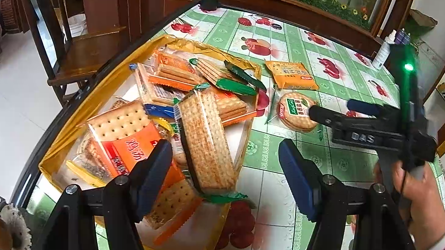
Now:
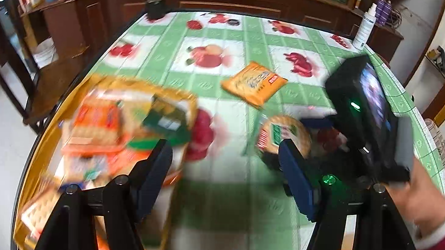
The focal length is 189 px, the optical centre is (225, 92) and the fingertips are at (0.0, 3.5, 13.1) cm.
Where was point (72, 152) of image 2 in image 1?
[156, 82]
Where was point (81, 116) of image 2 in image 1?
[162, 60]
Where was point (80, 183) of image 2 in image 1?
[166, 107]
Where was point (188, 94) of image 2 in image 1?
[254, 65]
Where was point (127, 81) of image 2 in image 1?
[200, 46]
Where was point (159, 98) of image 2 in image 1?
[231, 63]
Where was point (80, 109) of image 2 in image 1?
[158, 56]
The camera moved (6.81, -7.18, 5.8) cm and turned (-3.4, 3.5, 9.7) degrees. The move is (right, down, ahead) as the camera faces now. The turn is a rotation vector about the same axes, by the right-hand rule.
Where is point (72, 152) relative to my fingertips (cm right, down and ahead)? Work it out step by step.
Match in image 1: (156, 82)
Lens distortion: too large to triangulate
Estimated depth ≈ 13.9 cm
Right of the camera ≈ -15.7 cm
Down from the camera ≈ 6.2 cm
From the fingertips = (right, down, depth) - fingertips = (-15.7, 6.2, 13.9) - (0.0, 3.5, 13.1) = (-15.7, 2.7, 0.8) cm
Between the fingers? no
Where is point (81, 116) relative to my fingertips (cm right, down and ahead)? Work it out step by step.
Match in image 1: (162, 60)
Lens distortion: too large to triangulate
Estimated depth ≈ 17.9 cm
Right of the camera ≈ -17.4 cm
Down from the camera ≈ 2.9 cm
From the fingertips = (right, down, depth) - fingertips = (-17.4, 2.9, 17.9) - (0.0, 3.5, 13.1) = (-17.4, -0.6, 4.8) cm
Between the fingers? no
